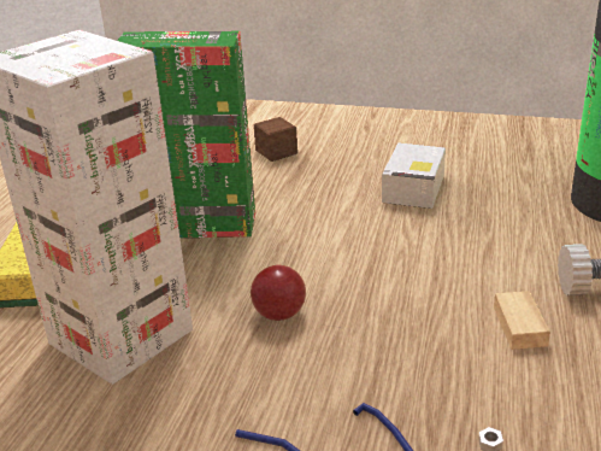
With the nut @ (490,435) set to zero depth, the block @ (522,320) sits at 74 millimetres.
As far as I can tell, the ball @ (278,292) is 546 millimetres from the camera.
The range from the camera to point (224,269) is 630 millimetres.
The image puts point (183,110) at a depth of 612 millimetres.
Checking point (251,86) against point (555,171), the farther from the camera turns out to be point (251,86).
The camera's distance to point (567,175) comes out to 739 millimetres.
